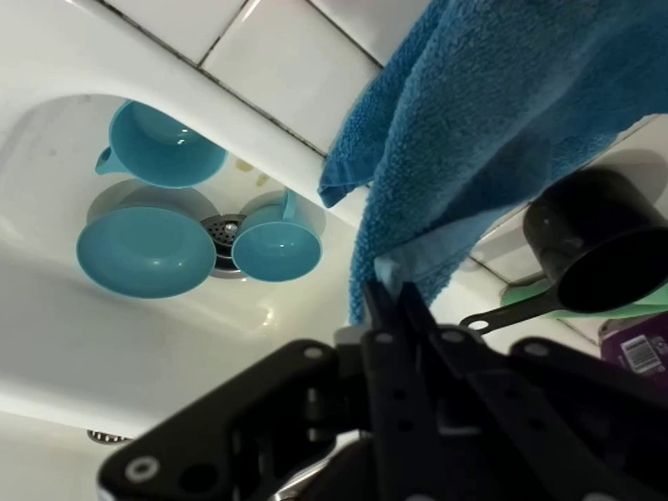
please estimate depth for the drain at (226, 229)
Answer in a sentence.
The depth is 22 inches.
Between the black cup at (607, 257) and the blue towel at (479, 118), what's the distance? Tell me briefly.
Roughly 8 inches.
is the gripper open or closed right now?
closed, pinching the towel
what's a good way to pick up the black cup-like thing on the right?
grab it by its long handle and lift it clear of the stuff around it.
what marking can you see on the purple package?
it has a white label with a barcode on it.
